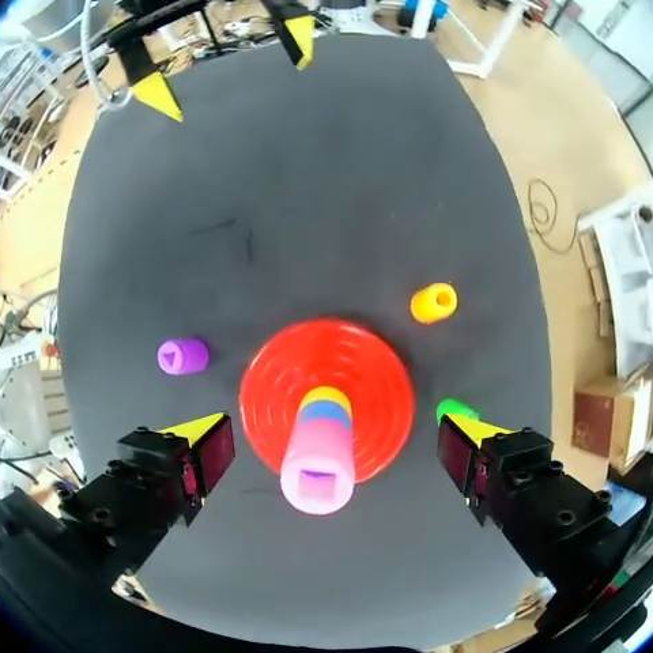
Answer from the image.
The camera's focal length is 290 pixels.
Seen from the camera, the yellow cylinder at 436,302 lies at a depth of 0.241 m.
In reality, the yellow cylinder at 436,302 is 0.030 m wide.
